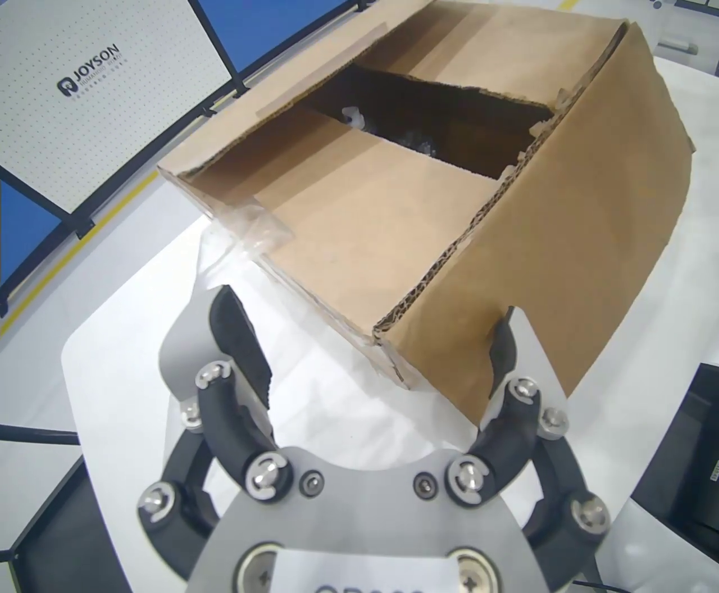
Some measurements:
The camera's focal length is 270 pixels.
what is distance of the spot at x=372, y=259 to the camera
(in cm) The spot at x=372, y=259 sits about 13.2 centimeters away.
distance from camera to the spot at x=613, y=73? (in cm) That's 13.2 centimeters.
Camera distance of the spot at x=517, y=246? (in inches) The depth is 4.5 inches.
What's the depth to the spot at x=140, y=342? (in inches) 13.5 inches, roughly.
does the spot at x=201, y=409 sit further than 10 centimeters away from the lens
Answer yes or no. no
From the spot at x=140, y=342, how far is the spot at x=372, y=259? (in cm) I'd say 37.8 centimeters.
